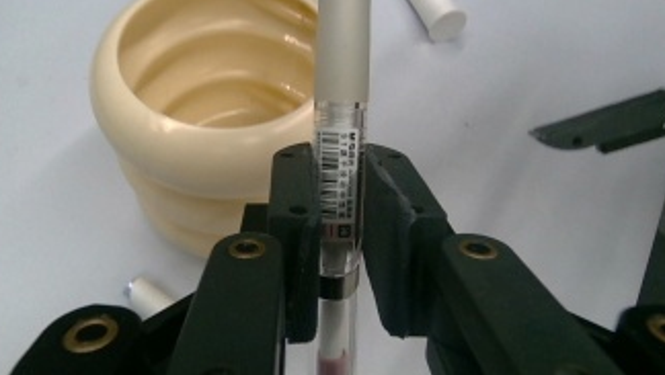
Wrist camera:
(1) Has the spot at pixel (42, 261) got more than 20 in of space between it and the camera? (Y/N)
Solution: N
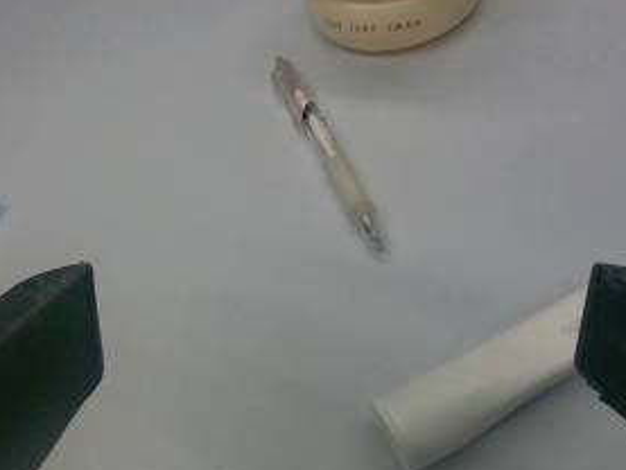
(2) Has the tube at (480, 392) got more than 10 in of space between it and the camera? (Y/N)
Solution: N
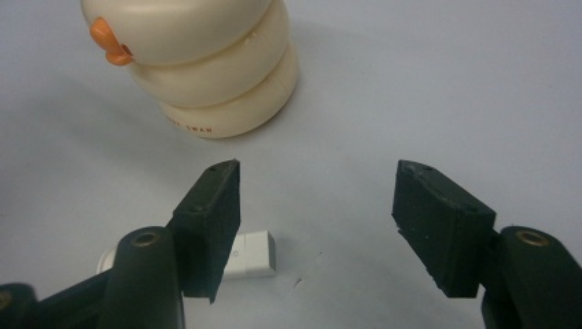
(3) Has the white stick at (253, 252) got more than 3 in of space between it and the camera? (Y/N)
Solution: Y
